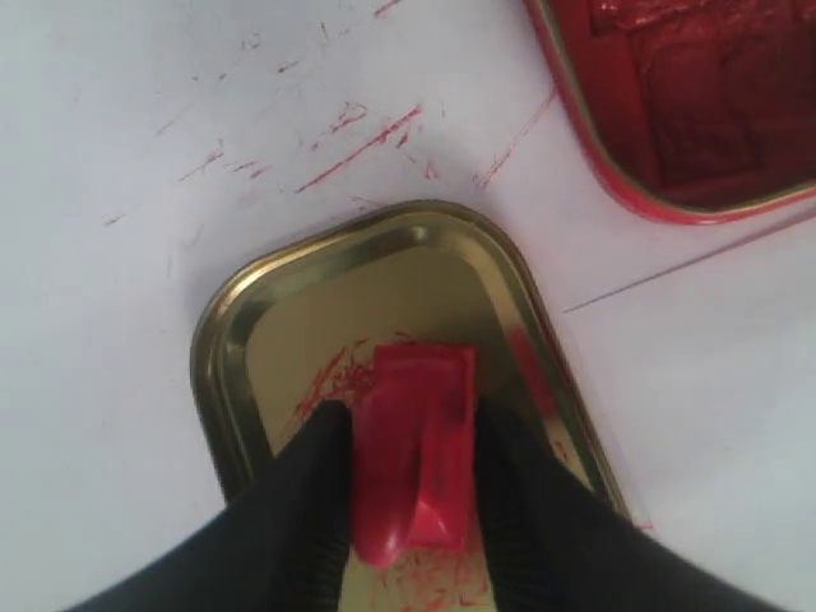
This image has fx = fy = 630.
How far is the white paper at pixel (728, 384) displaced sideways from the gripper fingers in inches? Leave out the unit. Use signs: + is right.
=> 2.8
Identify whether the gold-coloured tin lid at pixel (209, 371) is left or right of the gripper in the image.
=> left
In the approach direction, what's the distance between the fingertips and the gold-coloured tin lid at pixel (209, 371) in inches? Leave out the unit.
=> 1.6
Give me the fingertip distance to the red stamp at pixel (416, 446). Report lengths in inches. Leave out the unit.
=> 0.5
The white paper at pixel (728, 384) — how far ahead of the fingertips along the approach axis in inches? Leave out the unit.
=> 1.0
